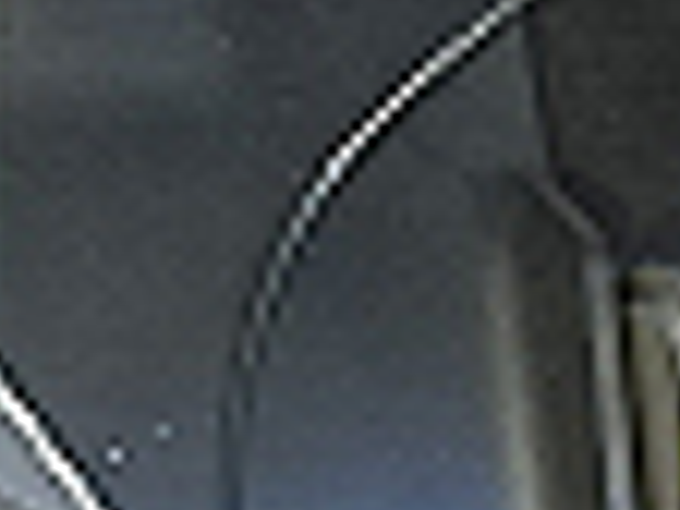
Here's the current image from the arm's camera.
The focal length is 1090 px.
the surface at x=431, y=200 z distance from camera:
0.45 m
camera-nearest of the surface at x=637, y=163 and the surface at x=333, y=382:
The surface at x=333, y=382
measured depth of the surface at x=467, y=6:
0.49 m
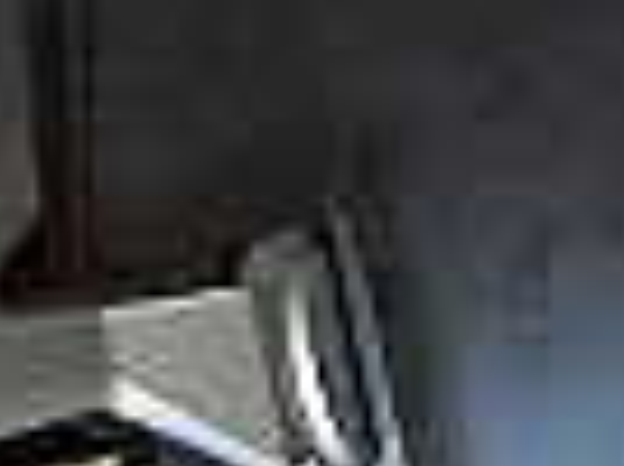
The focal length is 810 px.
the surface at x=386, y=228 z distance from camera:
0.41 m
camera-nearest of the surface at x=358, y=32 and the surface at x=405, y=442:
The surface at x=405, y=442
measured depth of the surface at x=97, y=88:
0.54 m
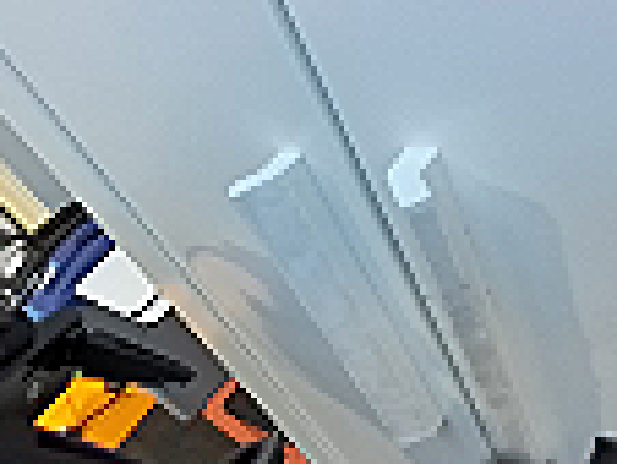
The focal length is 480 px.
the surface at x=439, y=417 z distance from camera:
0.29 m
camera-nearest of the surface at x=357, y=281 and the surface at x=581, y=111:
The surface at x=581, y=111
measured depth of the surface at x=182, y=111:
0.25 m
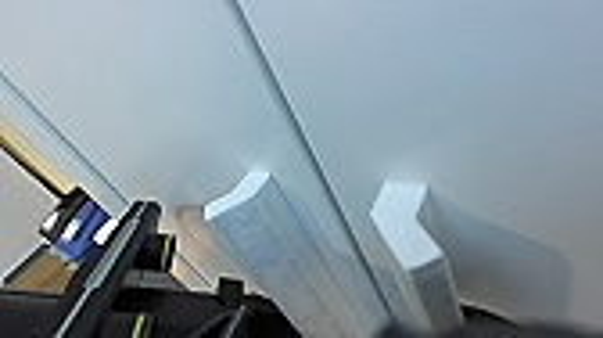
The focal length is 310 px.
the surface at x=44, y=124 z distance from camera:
0.28 m
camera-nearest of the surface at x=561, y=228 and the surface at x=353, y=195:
The surface at x=561, y=228
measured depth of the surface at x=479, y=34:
0.06 m
